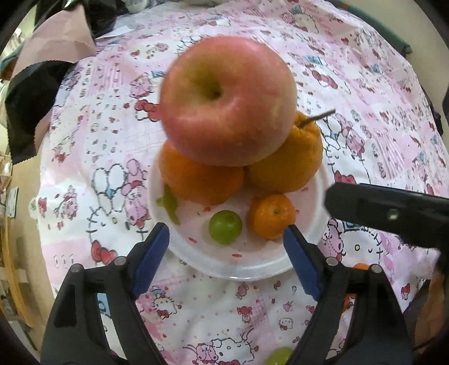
For the green fruit at x=225, y=223, the width is 3.0 centimeters.
The distance between the camera and the apple at x=228, y=100 comes out to 7.3 centimeters.
The camera is separated from the plate at x=253, y=257 by 15.5 centimeters.
